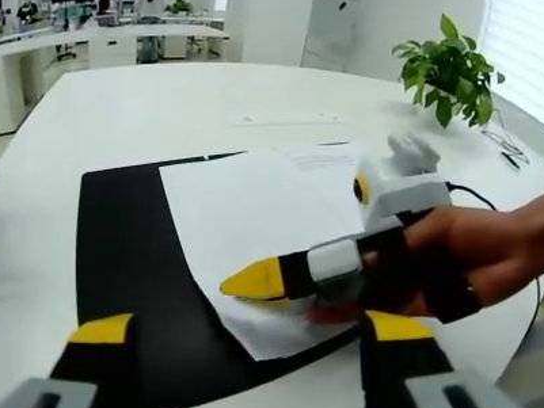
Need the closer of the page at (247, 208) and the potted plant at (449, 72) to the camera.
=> page
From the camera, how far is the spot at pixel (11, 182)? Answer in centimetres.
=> 28.9
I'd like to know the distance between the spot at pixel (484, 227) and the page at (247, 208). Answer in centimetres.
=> 25.3
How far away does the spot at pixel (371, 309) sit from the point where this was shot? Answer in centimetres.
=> 19.7
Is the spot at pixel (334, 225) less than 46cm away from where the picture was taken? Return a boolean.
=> true
